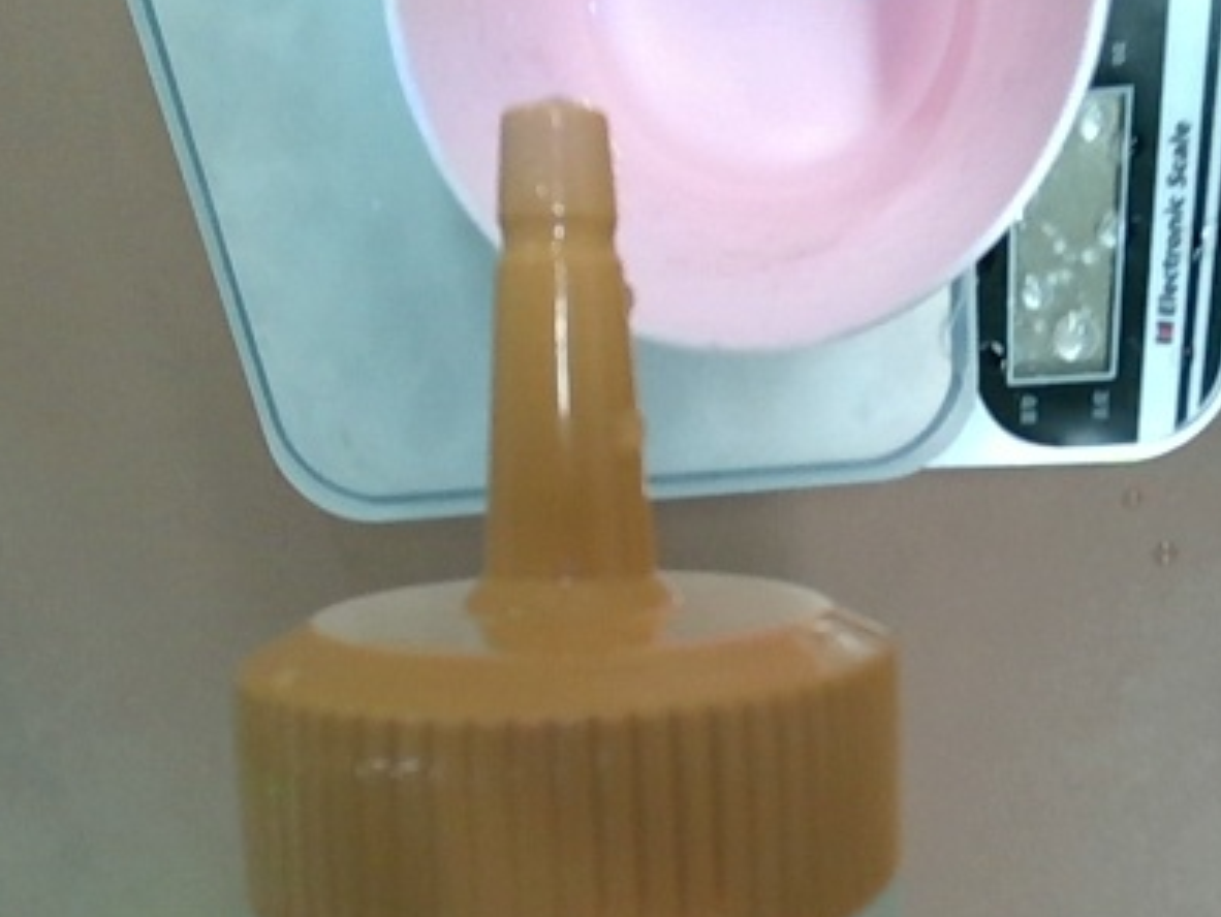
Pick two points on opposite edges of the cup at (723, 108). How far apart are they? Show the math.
Physical span ≈ 7.2 cm
Edges: (413, 108), (1076, 108)
Apparent span = 1076 - 413 = 663 px
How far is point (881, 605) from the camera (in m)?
0.296
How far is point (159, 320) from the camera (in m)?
0.279
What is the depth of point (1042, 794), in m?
0.317
